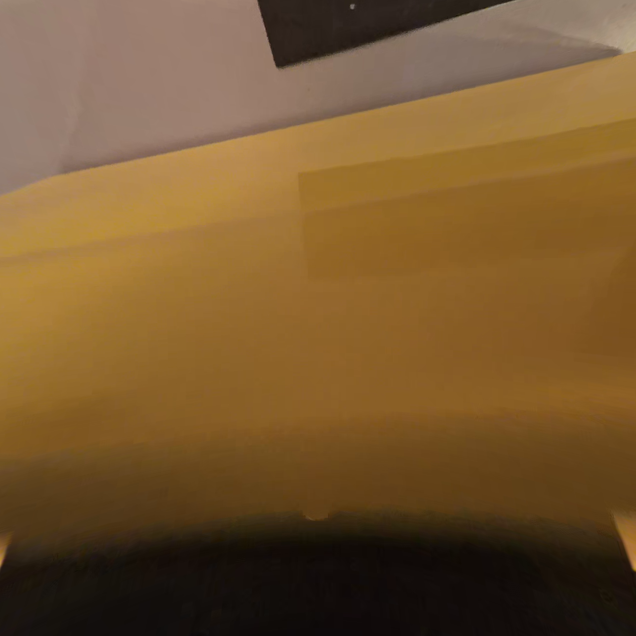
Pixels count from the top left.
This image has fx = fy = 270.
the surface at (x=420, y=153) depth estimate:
6.4 cm
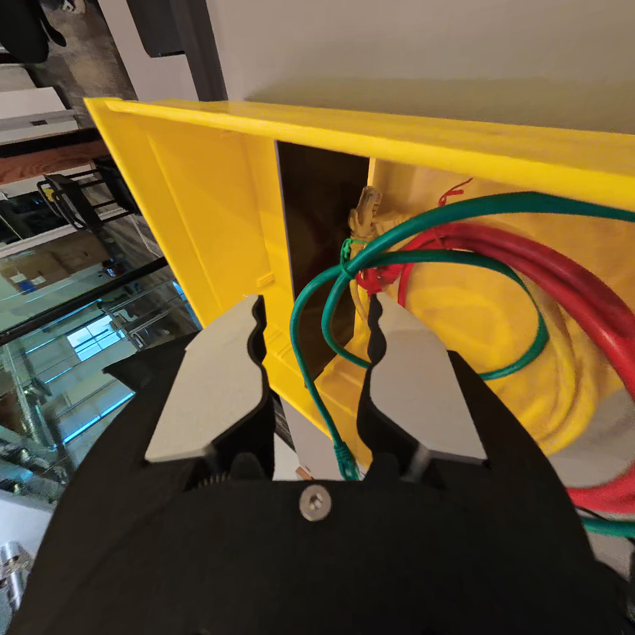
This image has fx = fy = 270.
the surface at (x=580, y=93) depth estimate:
10.2 cm
